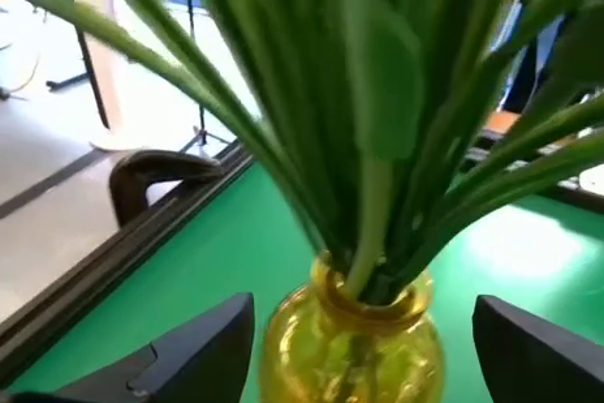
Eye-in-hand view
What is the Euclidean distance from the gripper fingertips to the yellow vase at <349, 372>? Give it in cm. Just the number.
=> 1.6
